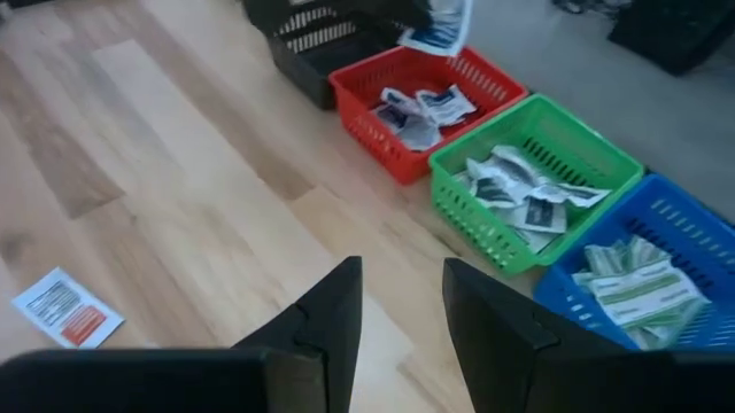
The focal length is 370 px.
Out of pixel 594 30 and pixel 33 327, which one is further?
pixel 594 30

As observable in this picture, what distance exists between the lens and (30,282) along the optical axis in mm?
245

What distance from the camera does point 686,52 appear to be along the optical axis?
2.153 metres

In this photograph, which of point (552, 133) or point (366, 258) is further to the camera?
point (552, 133)

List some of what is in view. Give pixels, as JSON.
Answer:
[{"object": "black bin", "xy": [301, 46]}]

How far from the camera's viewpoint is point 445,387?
0.808 feet

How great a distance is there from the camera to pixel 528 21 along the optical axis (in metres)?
2.381

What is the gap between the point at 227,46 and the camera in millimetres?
409

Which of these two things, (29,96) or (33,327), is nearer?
(33,327)

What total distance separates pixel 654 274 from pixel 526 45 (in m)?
2.284

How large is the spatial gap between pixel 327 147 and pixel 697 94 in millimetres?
2737

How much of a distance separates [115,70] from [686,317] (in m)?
0.542

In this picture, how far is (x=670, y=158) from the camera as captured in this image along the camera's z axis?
5.886 ft

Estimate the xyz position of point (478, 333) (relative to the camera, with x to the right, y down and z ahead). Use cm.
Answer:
(2.4, 2.7, 8.0)

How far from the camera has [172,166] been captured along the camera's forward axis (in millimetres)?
312

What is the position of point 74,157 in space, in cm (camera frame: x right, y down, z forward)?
(-24.1, -4.1, 30.3)

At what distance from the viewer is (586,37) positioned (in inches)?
93.25

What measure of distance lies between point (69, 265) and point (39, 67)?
0.227 meters
